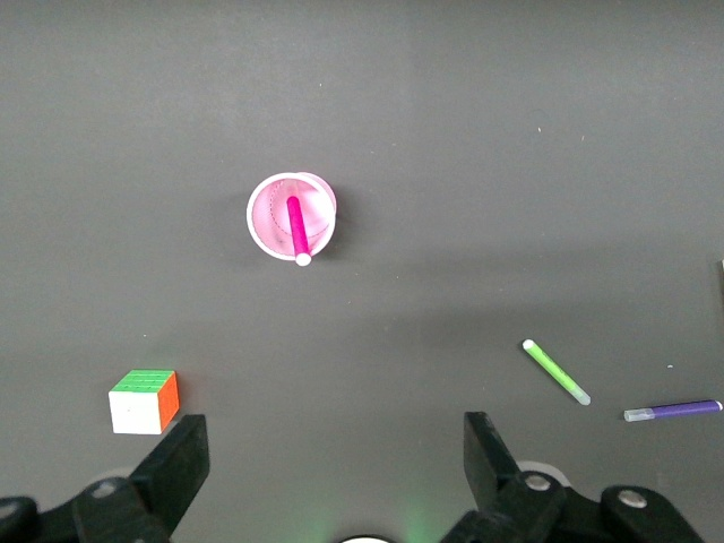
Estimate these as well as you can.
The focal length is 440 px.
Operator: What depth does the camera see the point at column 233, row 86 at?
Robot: In this image, the depth of the point at column 233, row 86 is roughly 50.4 centimetres.
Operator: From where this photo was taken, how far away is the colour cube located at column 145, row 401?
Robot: The estimated depth of the colour cube located at column 145, row 401 from the camera is 54.5 centimetres.
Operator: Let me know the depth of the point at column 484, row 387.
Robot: The distance between the lens and the point at column 484, row 387 is 61.1 centimetres.
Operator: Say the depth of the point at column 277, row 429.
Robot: The point at column 277, row 429 lies at roughly 62.6 centimetres from the camera.
